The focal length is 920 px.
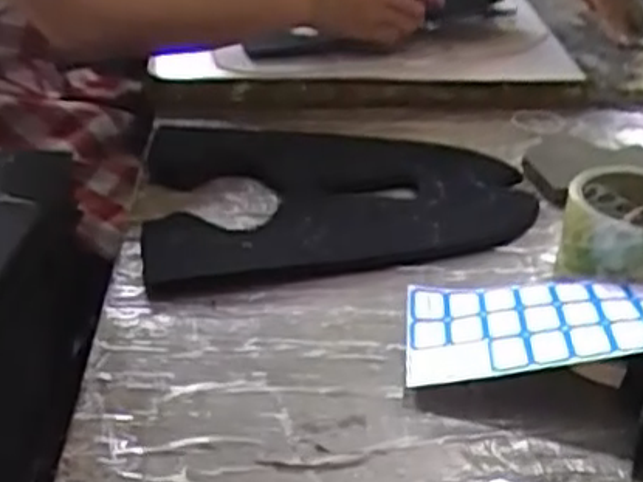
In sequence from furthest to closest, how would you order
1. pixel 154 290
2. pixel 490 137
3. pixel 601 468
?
pixel 490 137 > pixel 154 290 > pixel 601 468

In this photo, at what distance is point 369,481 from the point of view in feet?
1.69

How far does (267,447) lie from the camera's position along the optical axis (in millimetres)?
534

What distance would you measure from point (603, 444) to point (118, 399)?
0.29m

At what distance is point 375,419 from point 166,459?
125 mm

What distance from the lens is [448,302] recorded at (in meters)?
0.64

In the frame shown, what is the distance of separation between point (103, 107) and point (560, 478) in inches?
26.43

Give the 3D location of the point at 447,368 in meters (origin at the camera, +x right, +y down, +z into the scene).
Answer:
(0.077, 0.078, 0.576)

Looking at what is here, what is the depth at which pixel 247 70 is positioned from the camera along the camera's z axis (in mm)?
918

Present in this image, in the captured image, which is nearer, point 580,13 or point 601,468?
point 601,468

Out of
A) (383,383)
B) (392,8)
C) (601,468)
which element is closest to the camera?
(601,468)

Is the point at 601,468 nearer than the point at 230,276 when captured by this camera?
Yes

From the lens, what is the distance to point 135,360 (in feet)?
1.94

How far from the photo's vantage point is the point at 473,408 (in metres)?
0.56

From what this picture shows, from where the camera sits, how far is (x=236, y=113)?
88.5cm

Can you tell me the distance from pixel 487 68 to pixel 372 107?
5.01 inches

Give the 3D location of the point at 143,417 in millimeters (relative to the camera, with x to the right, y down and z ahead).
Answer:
(-105, 104, 547)

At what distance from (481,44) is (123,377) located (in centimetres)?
58.3

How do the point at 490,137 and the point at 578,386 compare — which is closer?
the point at 578,386

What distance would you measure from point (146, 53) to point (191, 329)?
366 millimetres

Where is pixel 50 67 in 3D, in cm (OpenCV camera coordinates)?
(-28.2, -18.0, 94.6)

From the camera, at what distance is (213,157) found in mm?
801

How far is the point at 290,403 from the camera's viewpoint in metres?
0.56
